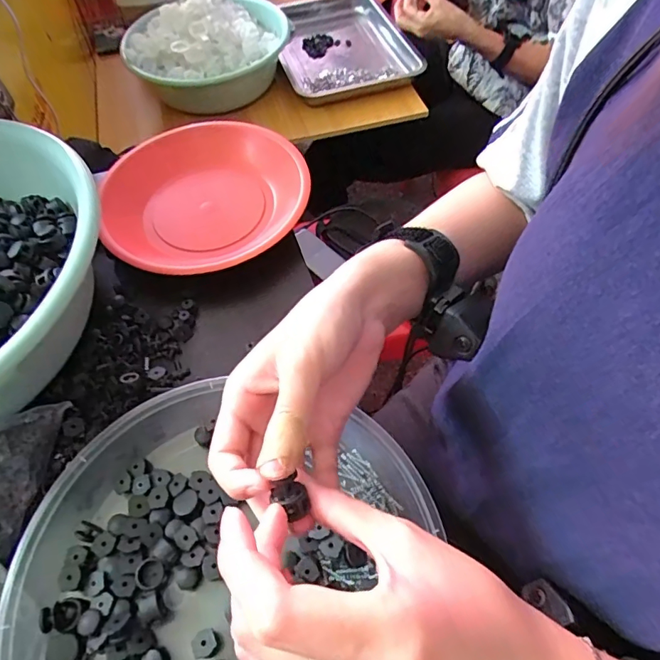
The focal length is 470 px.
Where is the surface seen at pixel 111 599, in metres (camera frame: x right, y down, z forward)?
(-0.126, 0.154, 0.270)

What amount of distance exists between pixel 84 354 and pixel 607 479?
0.346m

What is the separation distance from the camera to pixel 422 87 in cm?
113.6

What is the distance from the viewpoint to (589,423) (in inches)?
7.79

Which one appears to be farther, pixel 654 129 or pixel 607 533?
pixel 607 533

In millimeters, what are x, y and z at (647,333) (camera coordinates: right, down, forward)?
(115, 1, 174)

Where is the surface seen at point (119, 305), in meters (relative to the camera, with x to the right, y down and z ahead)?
(-0.179, -0.021, 0.392)

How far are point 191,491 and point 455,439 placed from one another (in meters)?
0.181

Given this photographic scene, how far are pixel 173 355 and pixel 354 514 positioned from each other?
0.715 feet

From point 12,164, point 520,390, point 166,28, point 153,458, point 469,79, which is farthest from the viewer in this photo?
point 469,79

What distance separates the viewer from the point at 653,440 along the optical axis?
0.568 ft

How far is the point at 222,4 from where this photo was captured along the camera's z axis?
89.5cm

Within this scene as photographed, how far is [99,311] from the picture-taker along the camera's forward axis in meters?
0.382

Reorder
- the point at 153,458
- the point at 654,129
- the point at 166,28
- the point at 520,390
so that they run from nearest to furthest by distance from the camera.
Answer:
the point at 654,129 < the point at 520,390 < the point at 153,458 < the point at 166,28

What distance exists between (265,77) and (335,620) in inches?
36.14

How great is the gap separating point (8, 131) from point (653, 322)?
1.503 feet

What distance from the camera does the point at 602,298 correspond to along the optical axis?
0.615ft

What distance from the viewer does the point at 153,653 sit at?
25.6 centimetres

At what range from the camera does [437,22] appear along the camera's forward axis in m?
0.888

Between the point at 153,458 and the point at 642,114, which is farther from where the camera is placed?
the point at 153,458

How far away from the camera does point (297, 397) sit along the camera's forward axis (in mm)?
220

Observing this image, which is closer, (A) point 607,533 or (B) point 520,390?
(A) point 607,533

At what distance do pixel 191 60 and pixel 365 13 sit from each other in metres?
0.507
